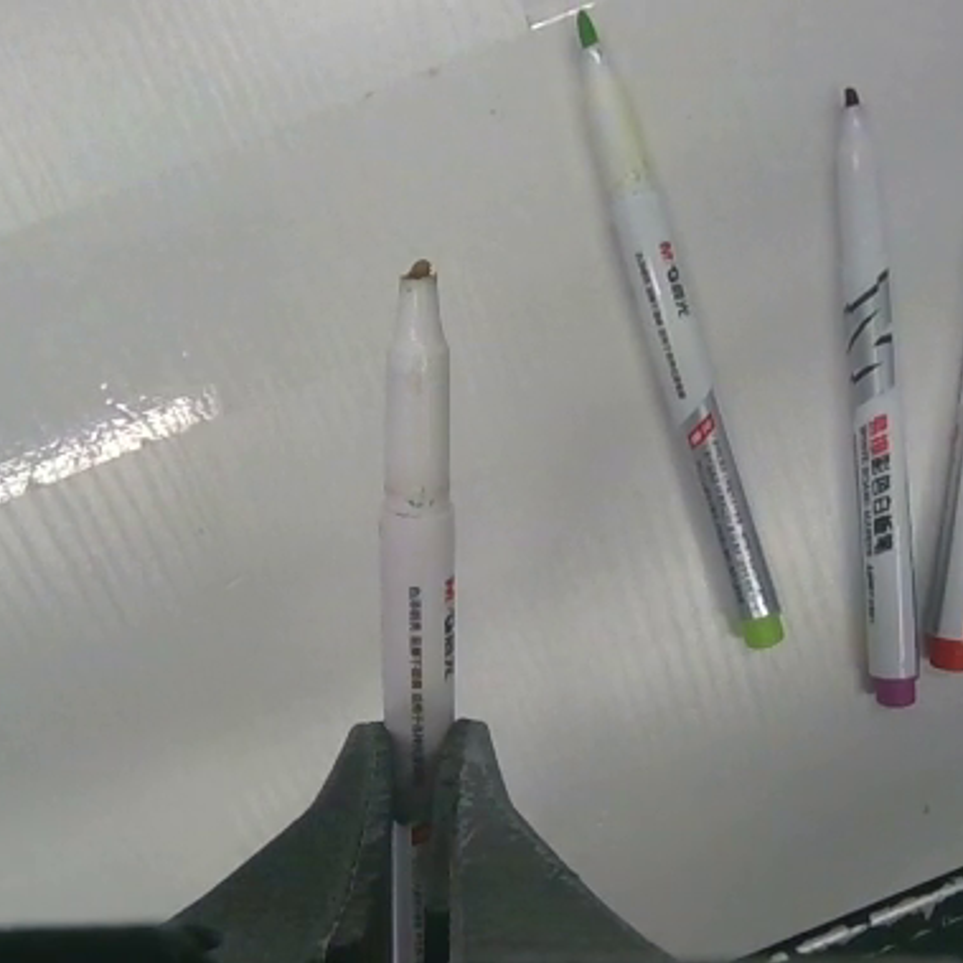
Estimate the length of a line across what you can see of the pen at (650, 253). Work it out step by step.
True size ≈ 13.4 cm
Endpoints: (579, 17), (768, 645)
Size in pixels = √((768 − 579)² + (645 − 17)²) = 656 px
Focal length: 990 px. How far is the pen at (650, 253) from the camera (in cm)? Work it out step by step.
Distance = focal length × true size / size in pixels = 990 × 13.4 / 656 = 20.2 cm
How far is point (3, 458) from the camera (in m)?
0.20
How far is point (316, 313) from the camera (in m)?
0.20
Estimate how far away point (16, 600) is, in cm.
20.7
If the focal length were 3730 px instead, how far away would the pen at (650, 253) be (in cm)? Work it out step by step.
Distance = focal length × true size / size in pixels = 3730 × 13.4 / 656 = 76.2 cm
